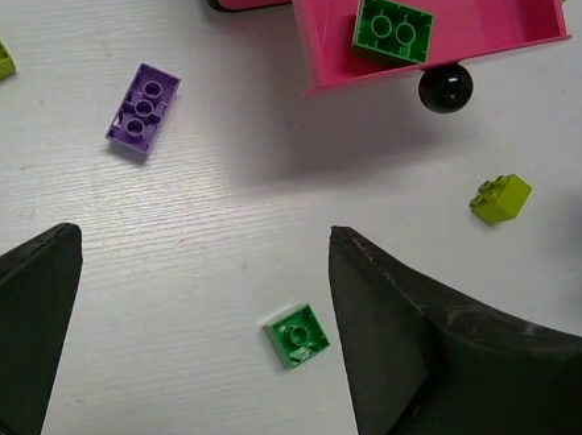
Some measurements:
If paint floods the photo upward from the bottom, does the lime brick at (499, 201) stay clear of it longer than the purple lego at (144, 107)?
No
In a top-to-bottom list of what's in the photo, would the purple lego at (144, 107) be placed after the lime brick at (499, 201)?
No
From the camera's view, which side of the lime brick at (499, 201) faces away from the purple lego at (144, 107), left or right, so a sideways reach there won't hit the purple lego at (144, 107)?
Right
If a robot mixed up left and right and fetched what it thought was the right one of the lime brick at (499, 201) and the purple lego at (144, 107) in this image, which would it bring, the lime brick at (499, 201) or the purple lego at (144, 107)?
The purple lego
